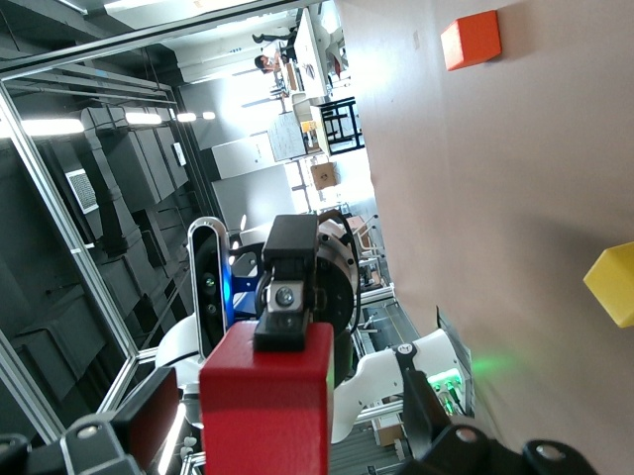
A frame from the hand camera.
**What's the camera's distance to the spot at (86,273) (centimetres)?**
Approximately 145.6 centimeters.

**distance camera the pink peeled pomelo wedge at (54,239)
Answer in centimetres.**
Pink peeled pomelo wedge not found.

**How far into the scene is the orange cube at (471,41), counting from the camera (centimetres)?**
Approximately 44.5 centimeters.

